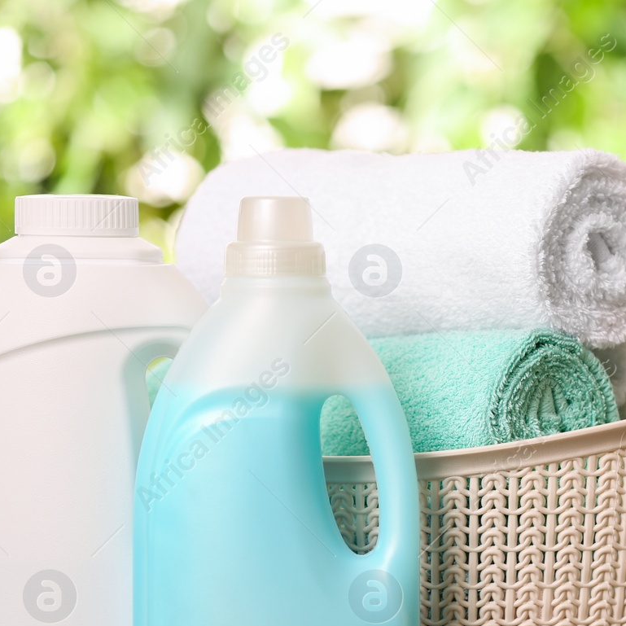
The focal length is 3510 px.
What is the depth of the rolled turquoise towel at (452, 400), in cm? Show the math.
Edge pixels: (321, 412), (612, 387)
Real span ≈ 13.5 cm
Span in the image = √((612 − 321)² + (412 − 387)²) = 292 px
Distance from the camera = focal length × real span ÷ span in the image = 3510 × 13.5 ÷ 292 = 162.3 cm
